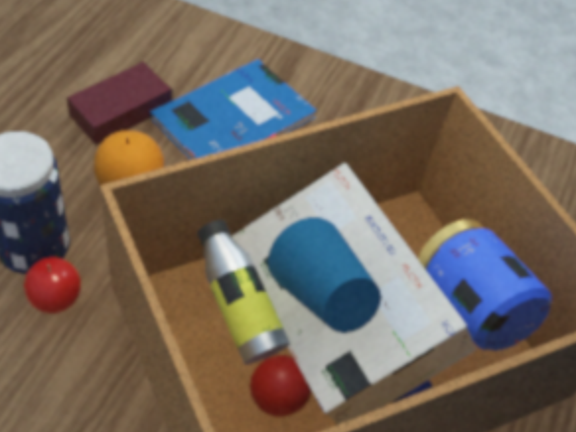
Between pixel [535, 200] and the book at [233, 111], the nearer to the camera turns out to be pixel [535, 200].
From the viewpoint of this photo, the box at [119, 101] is 99.2 centimeters away.
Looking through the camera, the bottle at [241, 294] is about 72.7 centimeters away.
